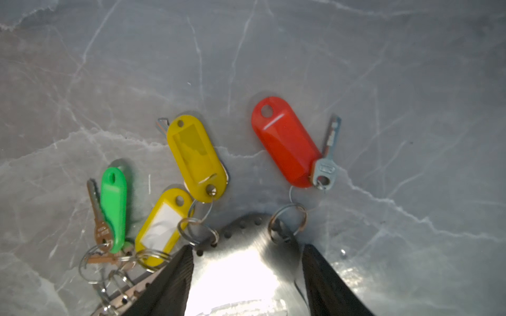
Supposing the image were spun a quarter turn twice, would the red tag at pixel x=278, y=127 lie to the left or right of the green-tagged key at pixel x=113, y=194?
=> Left.
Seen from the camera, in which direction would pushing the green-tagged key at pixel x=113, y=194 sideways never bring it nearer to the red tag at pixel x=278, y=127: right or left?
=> Left.
